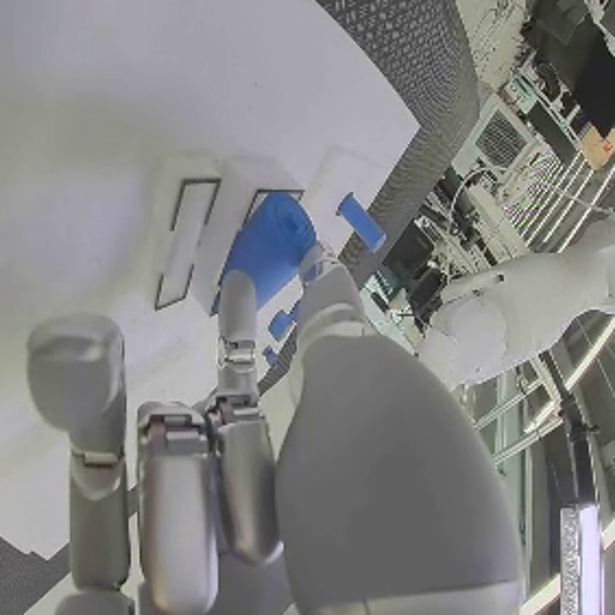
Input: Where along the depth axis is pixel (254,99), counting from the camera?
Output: 11.0 cm
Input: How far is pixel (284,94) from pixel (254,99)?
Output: 1.8 cm
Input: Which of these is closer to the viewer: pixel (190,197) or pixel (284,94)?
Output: pixel (190,197)
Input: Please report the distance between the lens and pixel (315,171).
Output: 18.4 cm
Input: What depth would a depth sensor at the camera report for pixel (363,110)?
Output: 18.1 cm
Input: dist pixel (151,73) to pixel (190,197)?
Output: 3.8 cm
